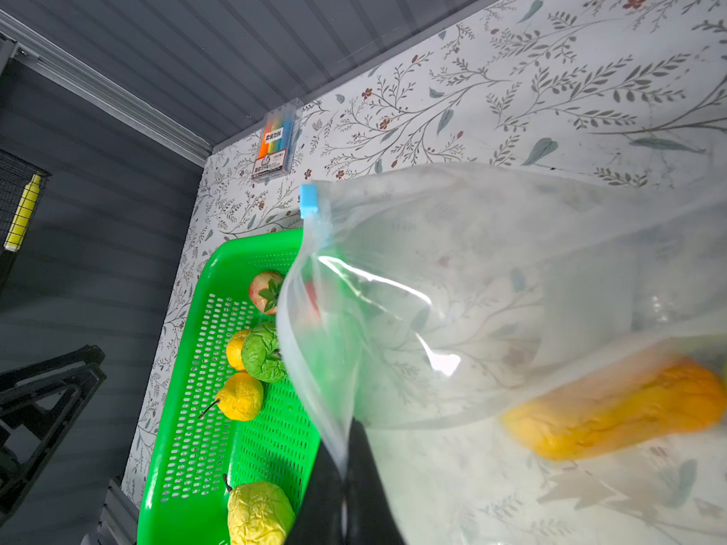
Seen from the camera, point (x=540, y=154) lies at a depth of 29.9 cm.
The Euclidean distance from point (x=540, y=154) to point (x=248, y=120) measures 62.4 cm.
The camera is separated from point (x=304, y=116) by 54.6 cm.
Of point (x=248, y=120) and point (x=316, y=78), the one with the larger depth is point (x=248, y=120).
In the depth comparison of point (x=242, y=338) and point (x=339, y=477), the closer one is point (x=339, y=477).
